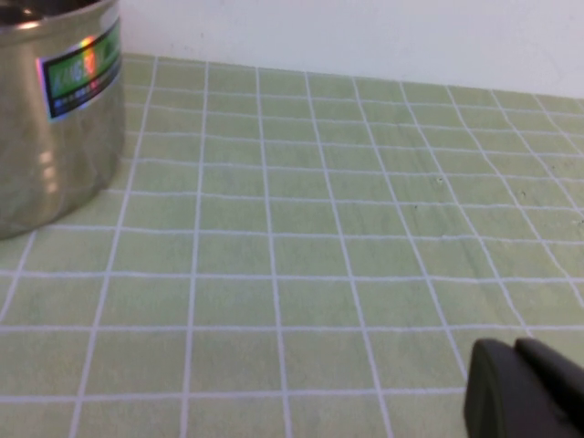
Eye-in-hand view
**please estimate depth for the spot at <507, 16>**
About 535 mm.

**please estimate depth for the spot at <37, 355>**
About 276 mm.

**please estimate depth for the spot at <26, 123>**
About 292 mm.

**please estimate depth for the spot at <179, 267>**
About 332 mm.

